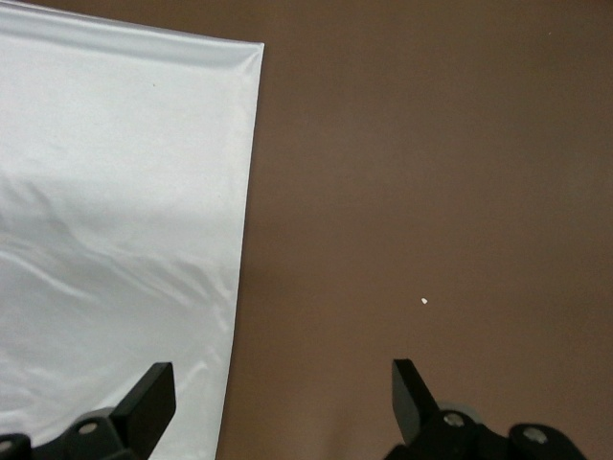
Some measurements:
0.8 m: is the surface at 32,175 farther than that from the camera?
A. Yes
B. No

B

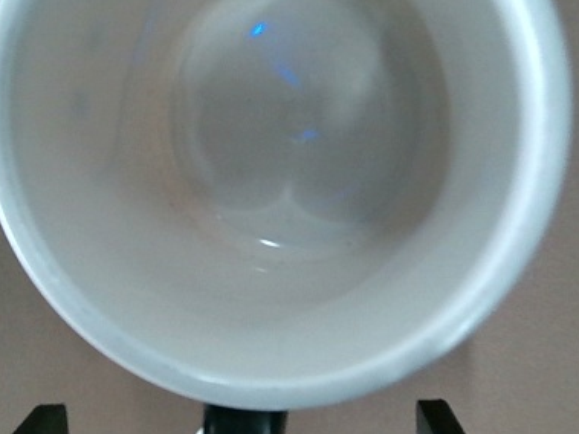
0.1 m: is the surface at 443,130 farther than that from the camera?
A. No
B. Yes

B

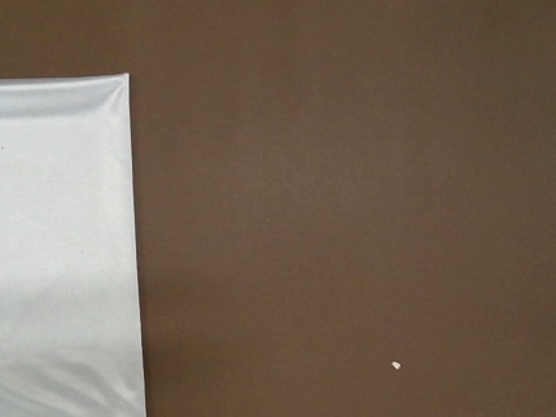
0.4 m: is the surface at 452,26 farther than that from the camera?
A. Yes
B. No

A

